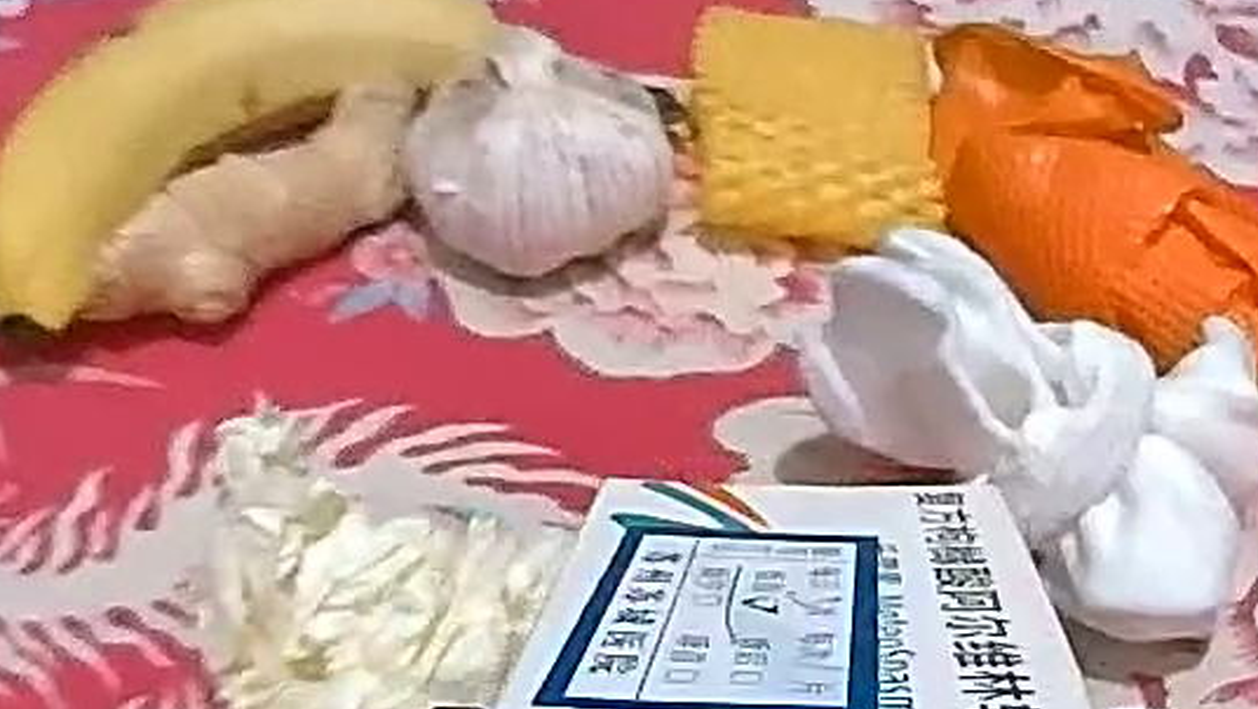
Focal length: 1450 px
Which should a helper touch first if told to work through the objects from left to right in this photo, the garlic bulb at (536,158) or the banana? the banana
If the wrist turned the camera toward the white tissue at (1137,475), would it be turning right or left? right
If the arm carries something sideways from the banana to the garlic bulb, which direction does it move across the picture, left or right? right
To get the white tissue more centred, should the arm rotate the camera a bit left? no
